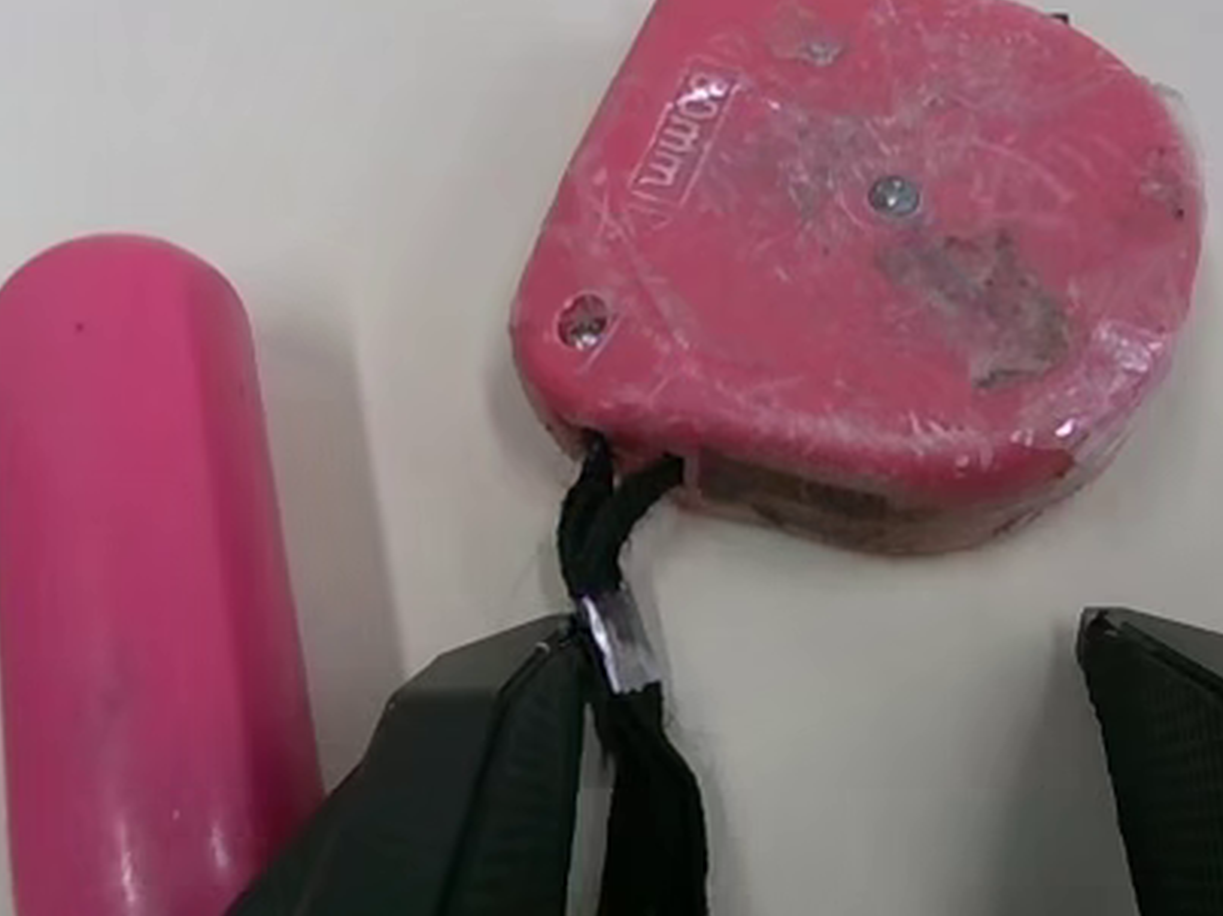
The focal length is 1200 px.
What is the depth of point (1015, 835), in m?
0.096
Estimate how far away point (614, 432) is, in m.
0.099
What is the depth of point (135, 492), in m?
0.091
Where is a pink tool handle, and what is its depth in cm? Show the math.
Location: (119, 702)
Edge pixels: (3, 732), (308, 703)
Size in pixels = sqrt((308 - 3)^2 + (732 - 703)^2) = 306 px
Actual size: about 2.2 cm
Depth = focal length * actual size / size in pixels = 1200 * 2.2 / 306 = 8.6 cm
